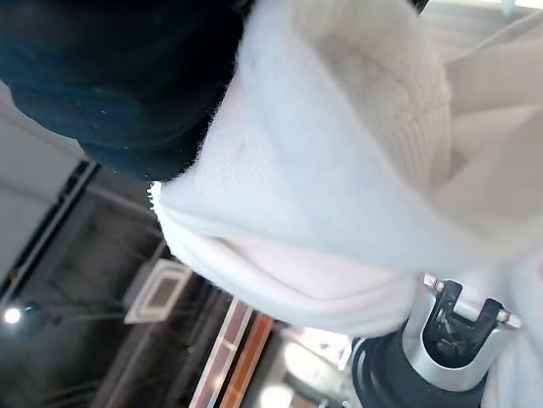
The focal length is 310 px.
[request] Can you tell how far point (x=523, y=368) is from the camera?
[A] 55.2 centimeters
[B] 15.3 centimeters
[C] 29.1 centimeters
[reply] [B] 15.3 centimeters
[request] From the camera, how far is point (x=520, y=368)?
[A] 15.7 centimeters
[B] 33.9 centimeters
[reply] [A] 15.7 centimeters
[request] Taking depth into account, what's the distance between point (x=354, y=150) and point (x=250, y=294)?
[A] 3.7 centimeters
[B] 5.4 centimeters
[reply] [B] 5.4 centimeters
[request] Tell me how far into the scene point (x=240, y=251) sits, measured from the camera.
[A] 9.4 centimeters
[B] 6.4 centimeters
[reply] [A] 9.4 centimeters
